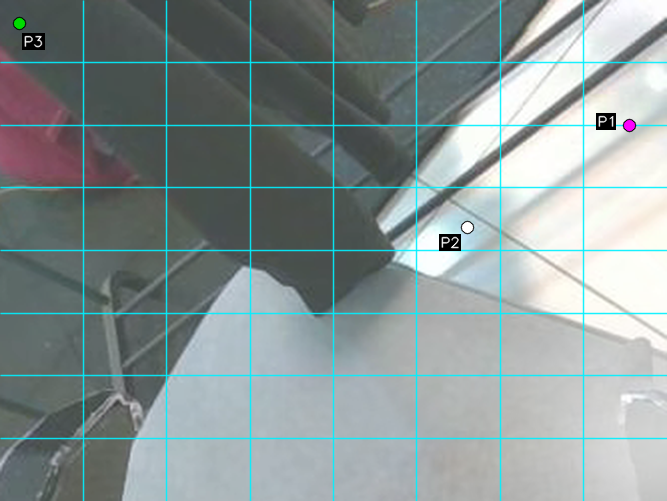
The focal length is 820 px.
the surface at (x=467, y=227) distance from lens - 116 cm
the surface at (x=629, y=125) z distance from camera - 107 cm
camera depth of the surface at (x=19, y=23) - 48 cm
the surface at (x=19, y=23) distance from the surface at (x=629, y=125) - 82 cm
